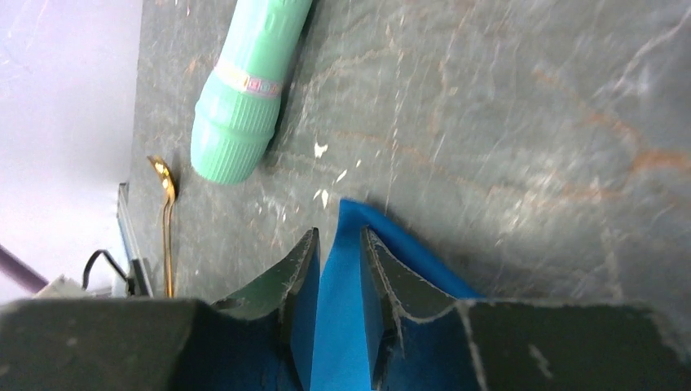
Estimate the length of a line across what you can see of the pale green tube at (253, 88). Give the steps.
Real size ≈ 3.8 cm
Opposite edges: (209, 75), (280, 96)
Apparent size = sqrt((280 - 209)^2 + (96 - 75)^2) = 74 px
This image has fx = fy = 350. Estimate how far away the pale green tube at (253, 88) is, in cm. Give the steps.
Distance from the camera = focal length * real size / apparent size = 350 * 3.8 / 74 = 18.0 cm
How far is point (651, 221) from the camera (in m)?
0.082
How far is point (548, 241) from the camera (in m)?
0.100
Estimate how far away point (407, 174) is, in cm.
13.8
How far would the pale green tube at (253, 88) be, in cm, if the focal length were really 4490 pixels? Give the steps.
Distance from the camera = focal length * real size / apparent size = 4490 * 3.8 / 74 = 230.6 cm
